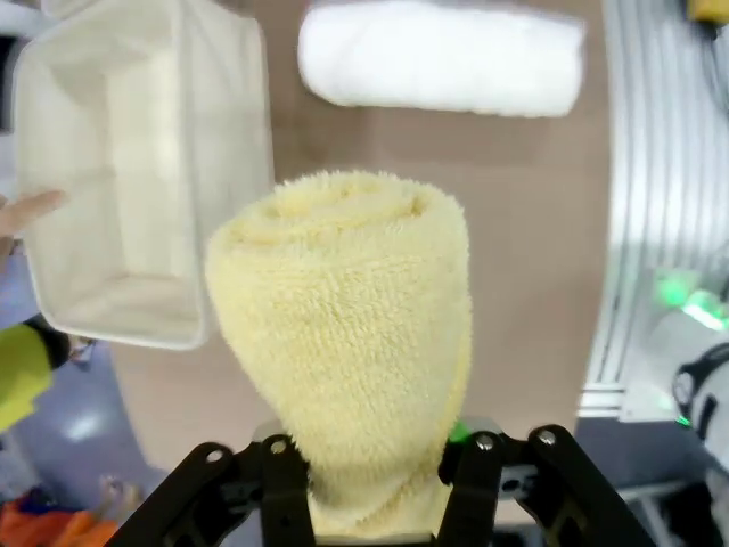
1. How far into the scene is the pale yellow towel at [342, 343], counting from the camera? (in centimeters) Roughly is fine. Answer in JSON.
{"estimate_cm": 9}
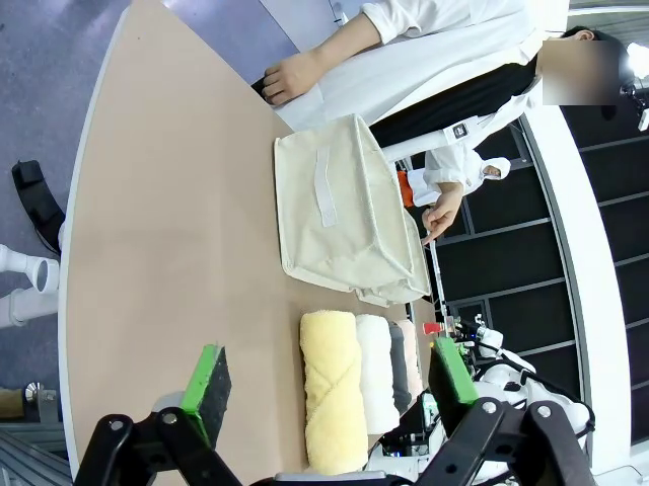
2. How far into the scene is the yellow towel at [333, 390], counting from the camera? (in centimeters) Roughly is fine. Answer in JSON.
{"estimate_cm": 44}
